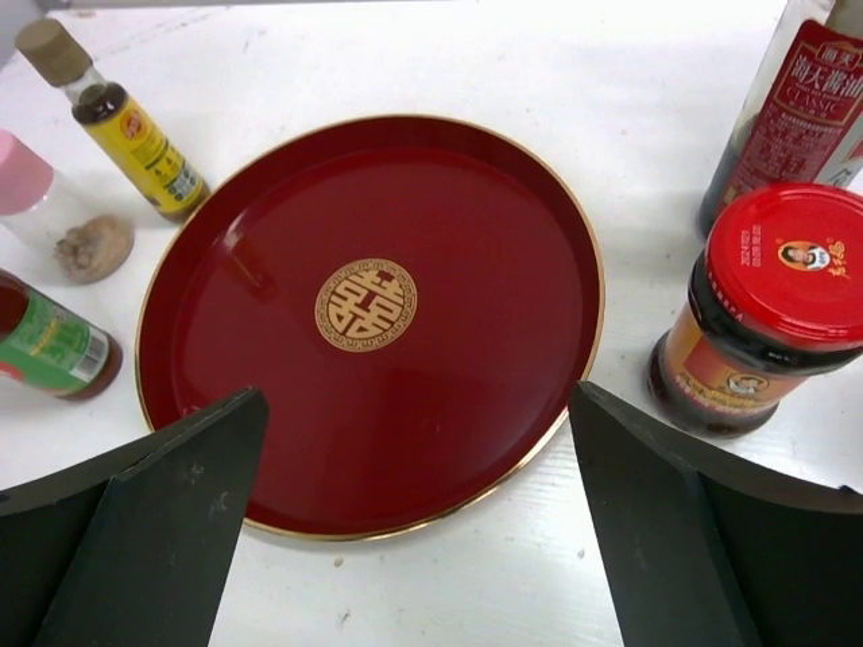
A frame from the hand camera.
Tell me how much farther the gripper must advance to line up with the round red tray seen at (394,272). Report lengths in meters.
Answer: Roughly 0.182m.
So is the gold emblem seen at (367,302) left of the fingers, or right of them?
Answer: Left.
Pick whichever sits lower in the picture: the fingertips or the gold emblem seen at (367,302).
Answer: The fingertips.
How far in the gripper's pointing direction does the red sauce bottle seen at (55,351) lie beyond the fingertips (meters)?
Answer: Roughly 0.114m.
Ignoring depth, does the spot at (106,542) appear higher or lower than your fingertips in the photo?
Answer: Lower.
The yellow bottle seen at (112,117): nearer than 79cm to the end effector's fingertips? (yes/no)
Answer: Yes.
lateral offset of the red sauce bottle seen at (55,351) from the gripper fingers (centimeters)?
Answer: Left by 22.3cm.
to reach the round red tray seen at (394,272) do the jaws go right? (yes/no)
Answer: No.
